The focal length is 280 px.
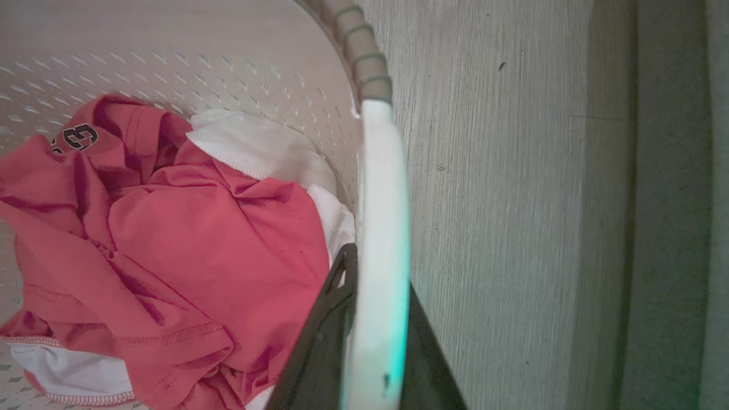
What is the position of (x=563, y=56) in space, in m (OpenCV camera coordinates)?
(0.152, -0.112, 0.208)

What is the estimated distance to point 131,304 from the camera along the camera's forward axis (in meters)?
0.148

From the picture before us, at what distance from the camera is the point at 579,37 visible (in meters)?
0.208

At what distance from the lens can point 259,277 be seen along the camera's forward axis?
15.9 cm

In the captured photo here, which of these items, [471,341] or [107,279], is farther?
[471,341]

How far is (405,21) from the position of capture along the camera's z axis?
0.225 metres

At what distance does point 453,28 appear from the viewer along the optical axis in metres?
0.220

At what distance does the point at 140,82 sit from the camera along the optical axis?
0.515 feet

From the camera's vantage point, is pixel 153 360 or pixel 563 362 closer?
pixel 153 360

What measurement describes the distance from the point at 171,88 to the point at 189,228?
0.082 m

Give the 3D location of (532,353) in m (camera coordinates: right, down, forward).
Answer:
(0.118, 0.105, 0.192)

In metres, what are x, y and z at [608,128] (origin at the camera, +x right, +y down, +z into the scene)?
(0.179, -0.054, 0.199)

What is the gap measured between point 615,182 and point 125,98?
33.1 cm

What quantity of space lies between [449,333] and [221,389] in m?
0.150

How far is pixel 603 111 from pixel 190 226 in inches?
11.46

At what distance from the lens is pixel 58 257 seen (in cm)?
14.9

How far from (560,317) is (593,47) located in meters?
0.203

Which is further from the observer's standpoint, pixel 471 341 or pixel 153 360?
pixel 471 341

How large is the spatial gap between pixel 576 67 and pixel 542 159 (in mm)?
77

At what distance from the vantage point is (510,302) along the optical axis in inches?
7.76

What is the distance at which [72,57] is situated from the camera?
5.36 inches
